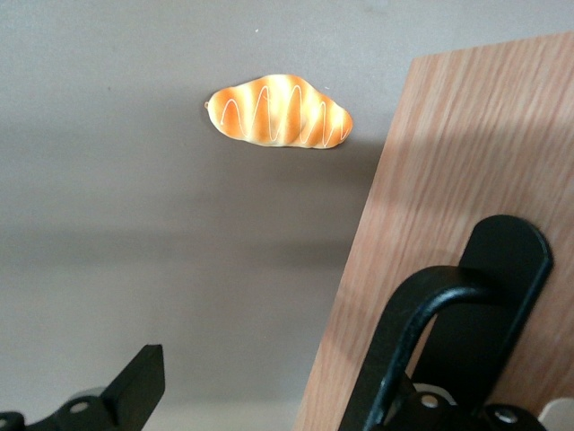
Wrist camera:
Reaching the roll at pixel (280,111) means the fingers travel 5 mm right, 121 mm up and 156 mm forward.
The left-right offset of the slim black bar handle at pixel (421,305) with respect to the end effector is 54 mm right.
In the wrist camera frame, the gripper points at the slim black bar handle at pixel (421,305) by going up.
